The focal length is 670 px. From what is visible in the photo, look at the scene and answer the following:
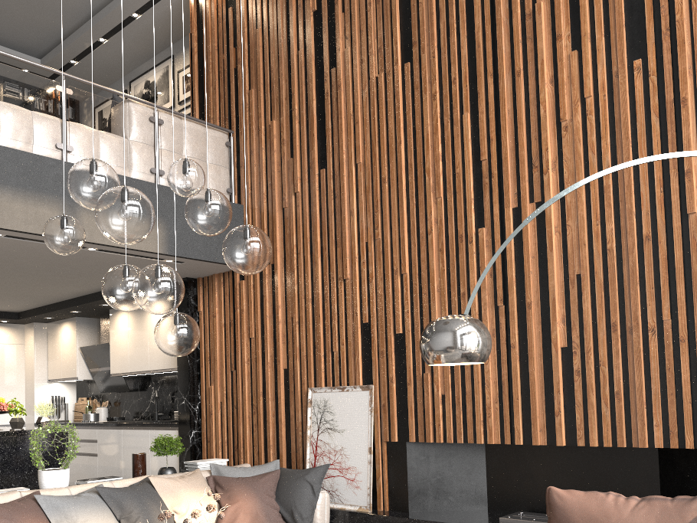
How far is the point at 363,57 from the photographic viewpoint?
5802mm

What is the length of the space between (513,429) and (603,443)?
0.63 metres

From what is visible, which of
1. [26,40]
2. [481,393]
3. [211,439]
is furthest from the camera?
[26,40]

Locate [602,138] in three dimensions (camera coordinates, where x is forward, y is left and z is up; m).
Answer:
(4.33, -1.57, 0.75)

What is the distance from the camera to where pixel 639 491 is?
4.26 meters

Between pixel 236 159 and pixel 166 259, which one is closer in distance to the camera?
pixel 166 259

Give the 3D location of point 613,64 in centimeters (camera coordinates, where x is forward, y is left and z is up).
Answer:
(438, -163, 119)

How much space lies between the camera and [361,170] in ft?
18.6

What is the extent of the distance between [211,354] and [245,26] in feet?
10.5

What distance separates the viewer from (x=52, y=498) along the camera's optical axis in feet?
13.4

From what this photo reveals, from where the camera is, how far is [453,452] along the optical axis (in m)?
5.03

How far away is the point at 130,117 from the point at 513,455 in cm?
421

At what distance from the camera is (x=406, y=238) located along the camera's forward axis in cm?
525

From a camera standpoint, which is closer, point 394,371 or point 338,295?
point 394,371

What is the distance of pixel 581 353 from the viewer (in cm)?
422

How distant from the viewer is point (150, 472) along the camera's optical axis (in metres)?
7.02

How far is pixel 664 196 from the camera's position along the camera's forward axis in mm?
4050

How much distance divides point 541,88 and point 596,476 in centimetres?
264

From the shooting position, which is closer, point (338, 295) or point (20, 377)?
point (338, 295)

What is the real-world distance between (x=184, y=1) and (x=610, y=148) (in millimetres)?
5354

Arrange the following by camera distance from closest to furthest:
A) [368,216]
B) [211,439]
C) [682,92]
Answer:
[682,92] → [368,216] → [211,439]

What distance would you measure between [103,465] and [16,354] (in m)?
2.62

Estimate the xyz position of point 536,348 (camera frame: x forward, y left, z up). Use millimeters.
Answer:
(4412, -1246, -577)
